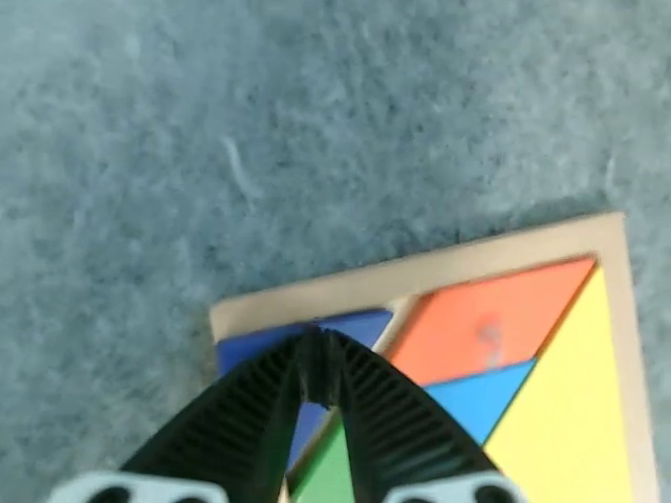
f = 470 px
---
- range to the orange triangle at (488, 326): 13.5 centimetres.
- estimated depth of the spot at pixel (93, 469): 13.1 centimetres.
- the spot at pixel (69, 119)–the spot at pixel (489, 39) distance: 11.5 centimetres.
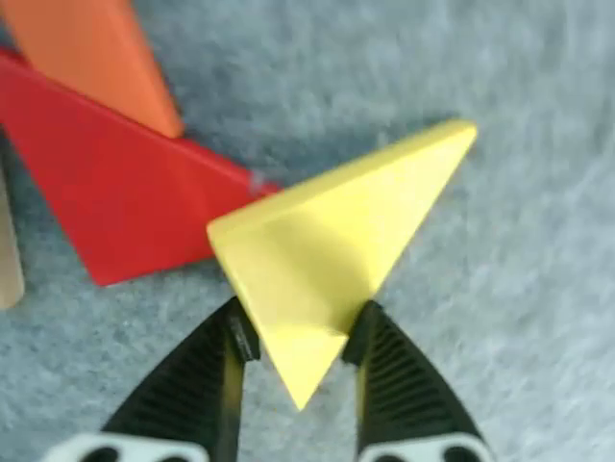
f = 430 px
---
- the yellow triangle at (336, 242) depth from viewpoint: 10.6 centimetres.
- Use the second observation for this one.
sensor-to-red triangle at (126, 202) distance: 11.3 centimetres.
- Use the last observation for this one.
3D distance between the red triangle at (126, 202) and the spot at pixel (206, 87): 3.6 centimetres.
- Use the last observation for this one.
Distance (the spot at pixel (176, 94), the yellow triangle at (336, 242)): 5.5 centimetres.
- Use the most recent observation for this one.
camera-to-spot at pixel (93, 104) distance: 10.3 centimetres.
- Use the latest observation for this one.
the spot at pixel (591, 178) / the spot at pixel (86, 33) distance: 12.8 centimetres.
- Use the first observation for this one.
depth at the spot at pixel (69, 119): 12.0 centimetres.
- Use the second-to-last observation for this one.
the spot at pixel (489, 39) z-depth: 13.5 centimetres.
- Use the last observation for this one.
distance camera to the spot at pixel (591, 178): 11.5 centimetres.
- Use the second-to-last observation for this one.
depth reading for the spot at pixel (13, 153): 11.9 centimetres.
